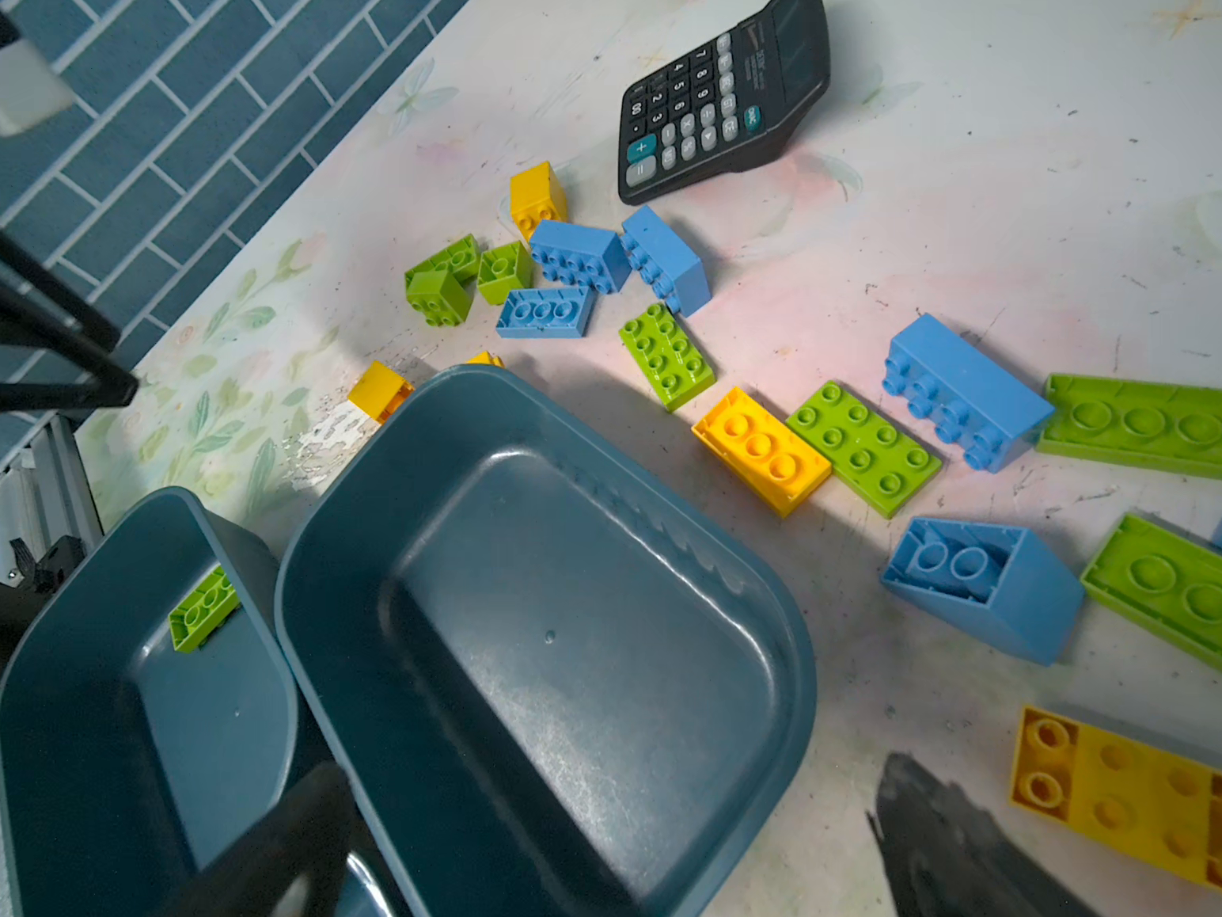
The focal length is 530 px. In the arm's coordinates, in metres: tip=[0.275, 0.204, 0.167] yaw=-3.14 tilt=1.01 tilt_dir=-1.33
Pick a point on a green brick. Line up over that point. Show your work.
Green brick: at (884, 464)
Where the gripper would land: (725, 789)
Offset right in the image ≈ 0.087 m
Offset up in the image ≈ 0.120 m
Image right, in the arm's axes = (cos(yaw), sin(yaw)) = (cos(-3.14), sin(-3.14)) = (-1.000, -0.002)
Image up, in the arm's axes = (-sin(yaw), cos(yaw)) = (0.002, -1.000)
Move = offset right * image right + offset up * image up = 0.087 * (-1.000, -0.002) + 0.120 * (0.002, -1.000) = (-0.087, -0.120) m
Goal = tip + move = (0.275, 0.204) + (-0.087, -0.120) = (0.188, 0.084) m
Distance to move = sqrt((-0.087)^2 + (-0.120)^2) = 0.148 m
Lined up before moving (within 0.02 m)? 0.148 >= 0.02, so no
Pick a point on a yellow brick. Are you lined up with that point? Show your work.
Yellow brick: at (752, 441)
Where the gripper would land: (725, 789)
Offset right in the image ≈ 0.032 m
Offset up in the image ≈ 0.144 m
Image right, in the arm's axes = (cos(yaw), sin(yaw)) = (cos(-3.14), sin(-3.14)) = (-1.000, -0.002)
Image up, in the arm's axes = (-sin(yaw), cos(yaw)) = (0.002, -1.000)
Move = offset right * image right + offset up * image up = 0.032 * (-1.000, -0.002) + 0.144 * (0.002, -1.000) = (-0.032, -0.144) m
Goal = tip + move = (0.275, 0.204) + (-0.032, -0.144) = (0.243, 0.060) m
Distance to move = sqrt((-0.032)^2 + (-0.144)^2) = 0.148 m
Lined up (within 0.02 m)? 0.148 >= 0.02, so no
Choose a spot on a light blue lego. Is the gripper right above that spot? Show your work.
Light blue lego: at (984, 576)
Where the gripper would land: (725, 789)
Offset right in the image ≈ 0.105 m
Offset up in the image ≈ 0.063 m
Image right, in the arm's axes = (cos(yaw), sin(yaw)) = (cos(-3.14), sin(-3.14)) = (-1.000, -0.002)
Image up, in the arm's axes = (-sin(yaw), cos(yaw)) = (0.002, -1.000)
Move = offset right * image right + offset up * image up = 0.105 * (-1.000, -0.002) + 0.063 * (0.002, -1.000) = (-0.105, -0.063) m
Goal = tip + move = (0.275, 0.204) + (-0.105, -0.063) = (0.170, 0.141) m
Distance to move = sqrt((-0.105)^2 + (-0.063)^2) = 0.122 m
Lined up (within 0.02 m)? 0.122 >= 0.02, so no
